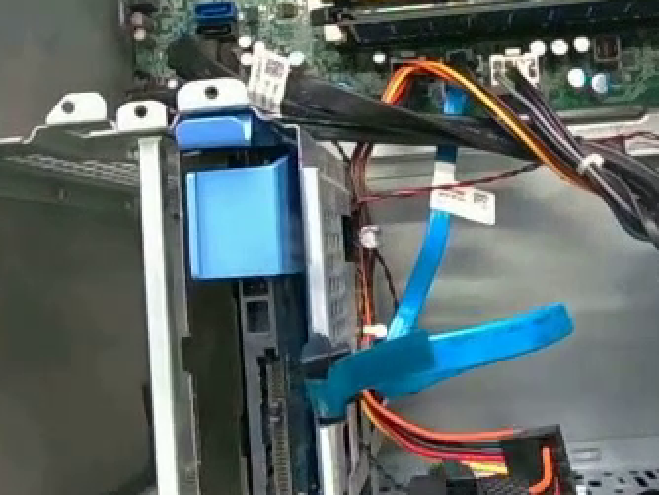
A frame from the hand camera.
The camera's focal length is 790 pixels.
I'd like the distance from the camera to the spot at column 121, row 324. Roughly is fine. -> 323 mm
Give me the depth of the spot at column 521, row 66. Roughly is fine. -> 290 mm
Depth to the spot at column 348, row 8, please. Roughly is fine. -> 318 mm
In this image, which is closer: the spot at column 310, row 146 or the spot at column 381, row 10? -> the spot at column 310, row 146
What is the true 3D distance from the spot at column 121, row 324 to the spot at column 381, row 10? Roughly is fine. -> 164 mm
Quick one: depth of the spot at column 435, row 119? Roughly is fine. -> 265 mm
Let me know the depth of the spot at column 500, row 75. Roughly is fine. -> 292 mm
